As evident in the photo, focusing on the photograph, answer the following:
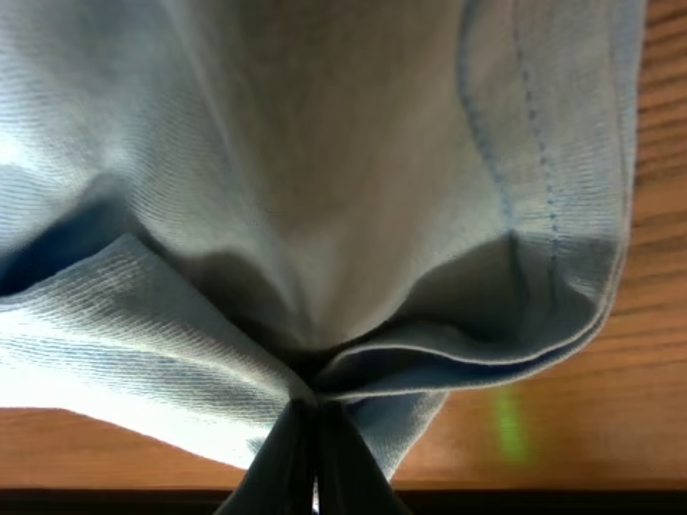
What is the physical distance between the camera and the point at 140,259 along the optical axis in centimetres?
8.7

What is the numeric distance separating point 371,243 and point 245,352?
4.1 centimetres

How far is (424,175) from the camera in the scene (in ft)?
0.240

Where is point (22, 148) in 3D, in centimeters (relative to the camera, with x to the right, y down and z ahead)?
(-5.1, -1.7, 6.9)

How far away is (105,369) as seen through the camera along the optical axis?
0.113 metres

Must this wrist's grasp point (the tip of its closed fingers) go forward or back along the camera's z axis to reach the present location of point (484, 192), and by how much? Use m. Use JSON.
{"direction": "back", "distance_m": 0.019}

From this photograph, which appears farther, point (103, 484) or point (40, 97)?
point (103, 484)

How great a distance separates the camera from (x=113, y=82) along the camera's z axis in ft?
0.206

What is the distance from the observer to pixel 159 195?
3.04 inches

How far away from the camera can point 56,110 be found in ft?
0.213

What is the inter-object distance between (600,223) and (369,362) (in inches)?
2.14

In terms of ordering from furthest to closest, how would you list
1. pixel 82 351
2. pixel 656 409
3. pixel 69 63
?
pixel 656 409
pixel 82 351
pixel 69 63

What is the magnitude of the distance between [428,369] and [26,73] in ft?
0.304

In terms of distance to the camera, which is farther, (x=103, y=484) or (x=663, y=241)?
(x=103, y=484)

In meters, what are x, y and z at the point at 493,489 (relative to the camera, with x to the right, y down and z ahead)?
(0.067, 0.104, 0.212)

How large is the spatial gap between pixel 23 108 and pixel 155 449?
7.61 inches

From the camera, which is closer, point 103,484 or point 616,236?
point 616,236

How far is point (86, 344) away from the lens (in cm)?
10.4

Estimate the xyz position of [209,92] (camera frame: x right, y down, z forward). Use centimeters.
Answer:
(-1.9, -2.3, 6.3)

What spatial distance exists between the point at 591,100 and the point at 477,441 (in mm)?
140

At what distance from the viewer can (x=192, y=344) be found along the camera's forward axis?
3.92 inches

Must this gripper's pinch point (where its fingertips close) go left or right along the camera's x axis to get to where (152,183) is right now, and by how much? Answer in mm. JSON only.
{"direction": "left", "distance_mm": 26}

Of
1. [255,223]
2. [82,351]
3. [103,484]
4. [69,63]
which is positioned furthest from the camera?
[103,484]

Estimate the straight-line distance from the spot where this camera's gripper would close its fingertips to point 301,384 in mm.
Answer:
15

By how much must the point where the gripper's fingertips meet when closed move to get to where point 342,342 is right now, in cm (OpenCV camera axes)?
(0.6, -1.6, 0.7)

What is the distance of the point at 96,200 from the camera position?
0.079 metres

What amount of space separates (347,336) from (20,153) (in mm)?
69
